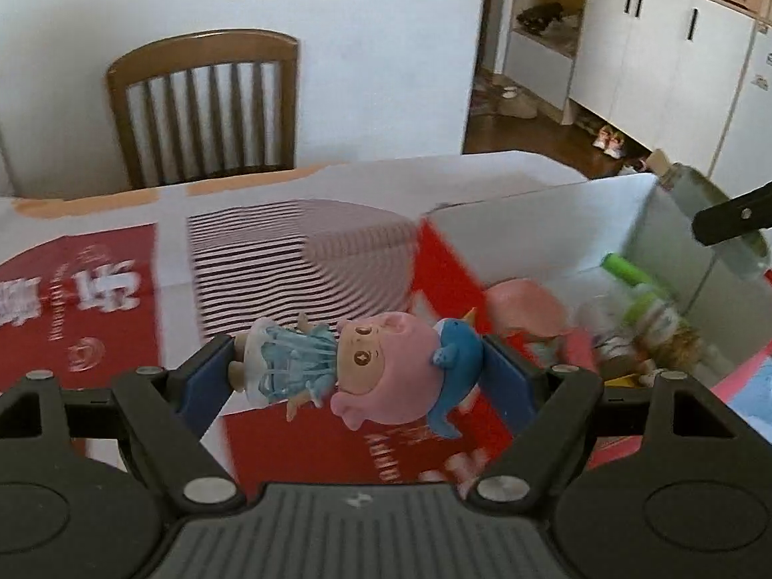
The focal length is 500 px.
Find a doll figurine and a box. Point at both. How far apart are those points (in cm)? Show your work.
Doll figurine: at (356, 370), depth ~ 12.7 cm
Box: at (530, 213), depth ~ 40.1 cm
Gap across the image ~ 15.2 cm
Depth gap = 40.1 - 12.7 = 27.4 cm
Distance = sqrt(gap across the image**2 + depth gap**2) = sqrt(15.2**2 + 27.4**2) = 31.3 cm
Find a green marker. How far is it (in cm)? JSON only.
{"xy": [627, 270], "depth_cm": 45.8}
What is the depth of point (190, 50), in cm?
102.4
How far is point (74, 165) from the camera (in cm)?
110.6
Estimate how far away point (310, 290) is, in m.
0.433
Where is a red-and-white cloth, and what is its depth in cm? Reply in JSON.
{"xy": [56, 306], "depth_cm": 39.1}
